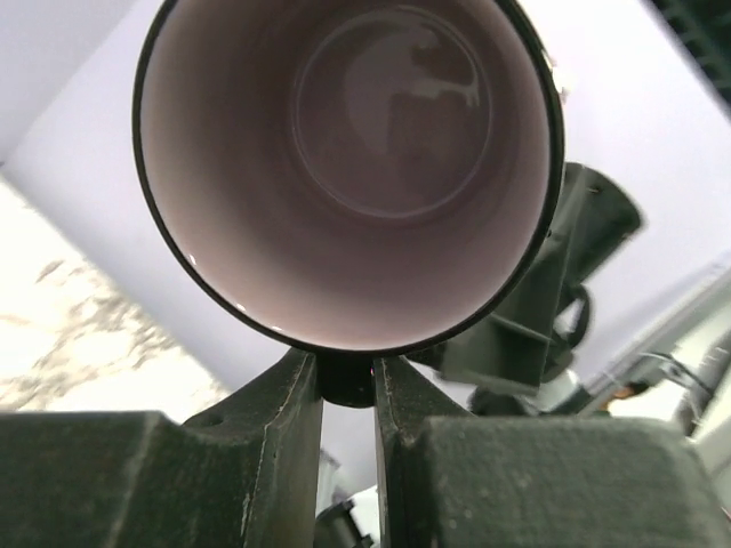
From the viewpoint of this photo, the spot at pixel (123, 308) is 29.4 in away.
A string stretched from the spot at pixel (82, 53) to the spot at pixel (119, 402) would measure 22.6 in.
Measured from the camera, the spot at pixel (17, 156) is 31.0 in away.
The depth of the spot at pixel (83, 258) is 29.9 in.
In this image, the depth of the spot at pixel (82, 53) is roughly 28.8 in.
